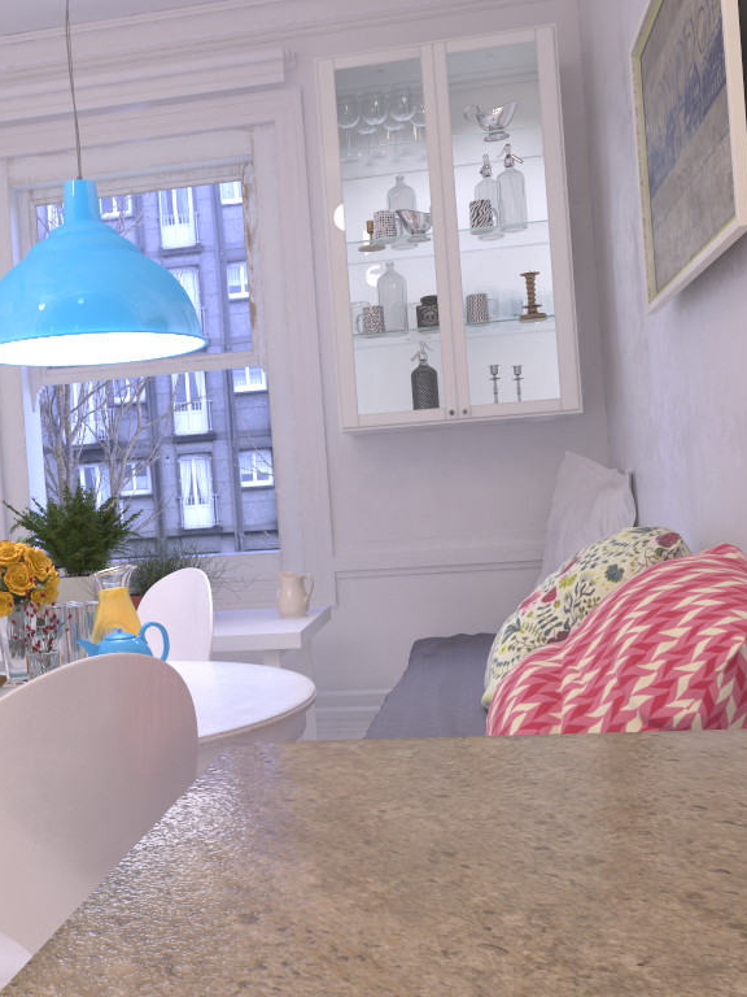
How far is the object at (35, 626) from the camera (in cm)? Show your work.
Opposite edges: (34, 586), (34, 677)
Actual size ~ 19.2 cm
Size in pixels = 677 - 586 = 91 px
Focal length ~ 1150 px
Depth = focal length * actual size / size in pixels = 1150 * 19.2 / 91 = 242.6 cm
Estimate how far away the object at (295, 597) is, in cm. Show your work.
Opposite edges: (292, 572), (292, 618)
Actual size ~ 15.5 cm
Size in pixels = 618 - 572 = 46 px
Depth = focal length * actual size / size in pixels = 1150 * 15.5 / 46 = 387.5 cm
